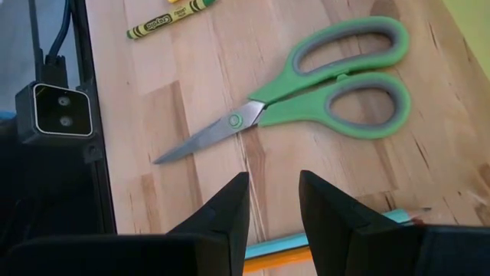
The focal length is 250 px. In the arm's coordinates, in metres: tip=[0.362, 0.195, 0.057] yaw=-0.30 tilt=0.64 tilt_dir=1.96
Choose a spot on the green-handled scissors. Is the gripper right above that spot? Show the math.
Green-handled scissors: pixel (322, 80)
Spot straight below the gripper: (304, 176)
Error right in the picture ≈ 0.014 m
Error up in the picture ≈ 0.062 m
Picture right, in the arm's axes = (cos(yaw), sin(yaw)) = (cos(-0.30), sin(-0.30)) = (0.955, -0.296)
Picture up, in the arm's axes = (-sin(yaw), cos(yaw)) = (0.296, 0.955)
Move = error right * picture right + error up * picture up = 0.014 * (0.955, -0.296) + 0.062 * (0.296, 0.955) = (0.032, 0.055) m
New position = tip + move = (0.362, 0.195) + (0.032, 0.055) = (0.394, 0.250) m
Length of the move = sqrt(0.032^2 + 0.055^2) = 0.064 m
Lined up (within 0.02 m)? 0.064 >= 0.02, so no
